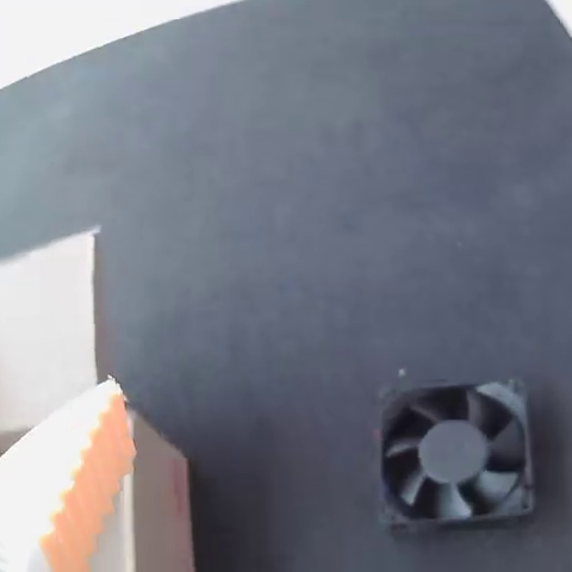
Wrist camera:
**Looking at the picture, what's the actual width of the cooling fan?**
about 9.2cm

